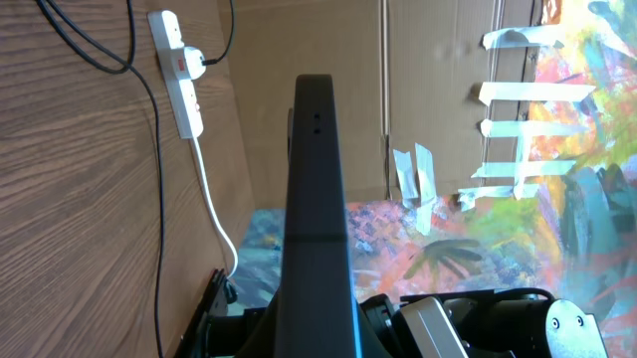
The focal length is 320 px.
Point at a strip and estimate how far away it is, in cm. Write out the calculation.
Pixel: (503, 90)
Endpoints: (480, 93), (588, 93)
Span in the image = 588 − 480 = 108 px
Actual span ≈ 32.7 cm
Depth = focal length × actual span ÷ span in the image = 320 × 32.7 ÷ 108 = 96.9 cm
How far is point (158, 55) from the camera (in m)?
0.512
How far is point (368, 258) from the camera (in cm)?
117.6
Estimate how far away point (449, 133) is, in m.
0.990
